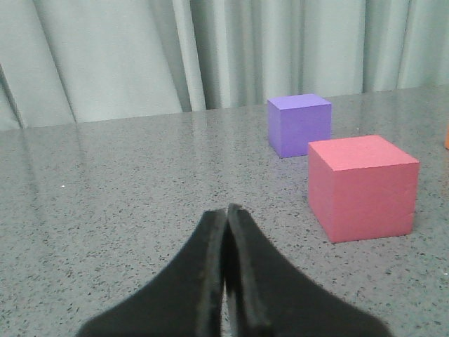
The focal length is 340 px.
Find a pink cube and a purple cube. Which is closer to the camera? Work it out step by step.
Pink cube: pixel (363, 178), depth ≈ 23.5 cm
Purple cube: pixel (299, 119), depth ≈ 39.1 cm
Depths: 23.5 < 39.1
Closer to the camera: pink cube
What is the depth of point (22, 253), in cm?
27.4
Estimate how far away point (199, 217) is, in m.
0.300
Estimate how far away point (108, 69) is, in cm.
61.2
